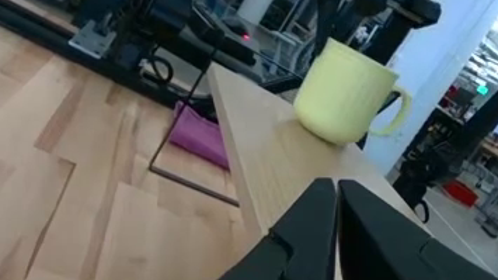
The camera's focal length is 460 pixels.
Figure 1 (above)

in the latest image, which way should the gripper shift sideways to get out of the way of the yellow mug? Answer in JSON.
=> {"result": "left"}
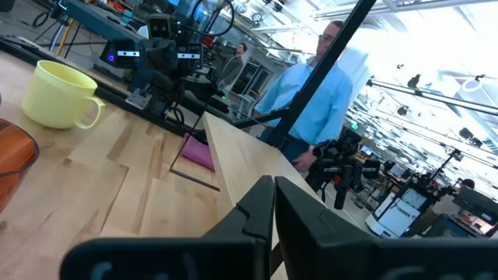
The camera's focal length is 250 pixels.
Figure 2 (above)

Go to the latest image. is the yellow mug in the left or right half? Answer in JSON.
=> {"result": "left"}
